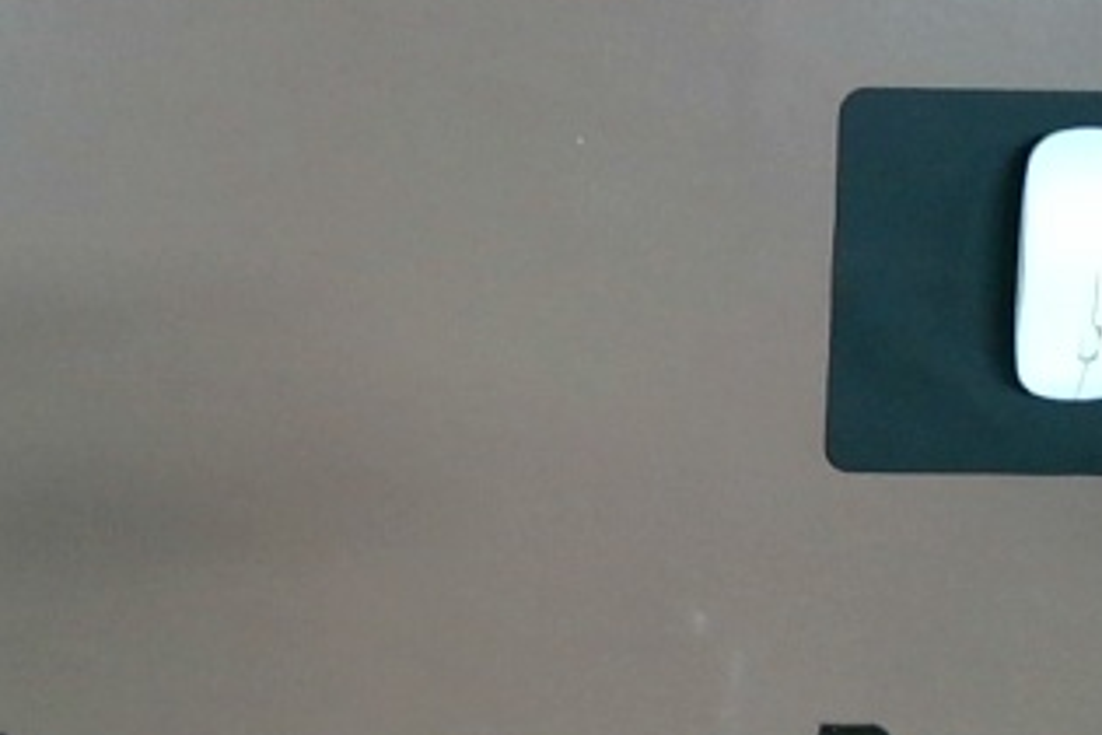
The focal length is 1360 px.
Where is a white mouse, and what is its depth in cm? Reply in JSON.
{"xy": [1093, 225], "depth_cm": 55.2}
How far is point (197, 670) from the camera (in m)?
0.597
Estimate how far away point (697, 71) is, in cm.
55.4
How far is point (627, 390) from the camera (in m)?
0.575
